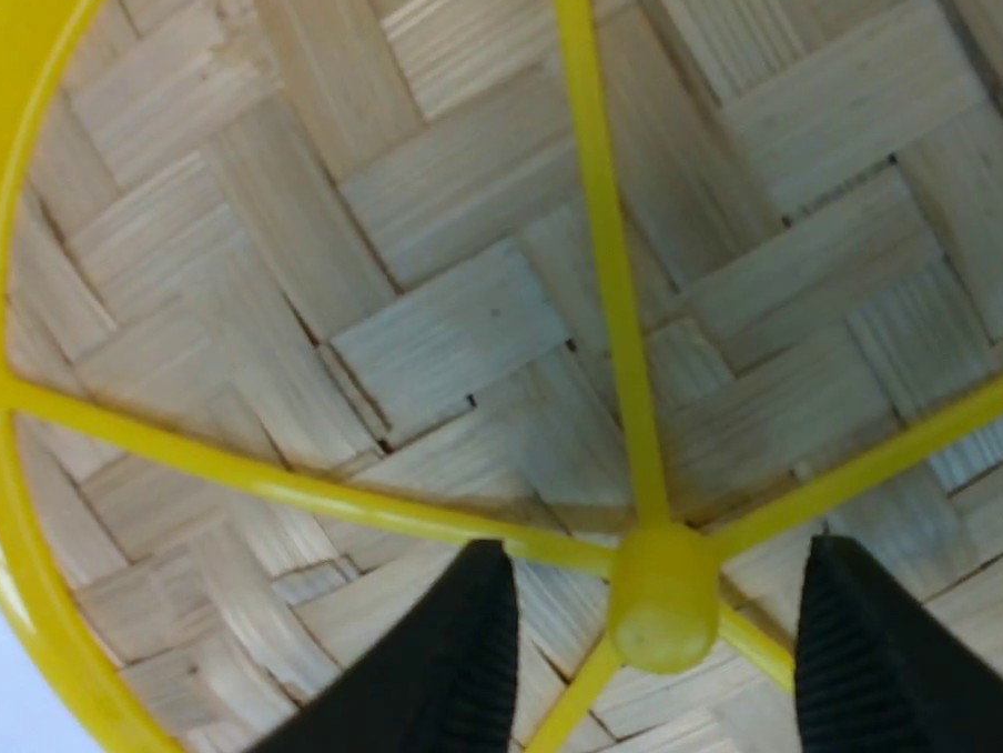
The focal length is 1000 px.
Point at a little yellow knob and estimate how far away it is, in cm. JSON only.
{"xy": [664, 618], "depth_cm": 12.4}
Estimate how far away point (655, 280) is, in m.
0.127
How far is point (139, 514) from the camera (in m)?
0.143
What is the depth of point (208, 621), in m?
0.146
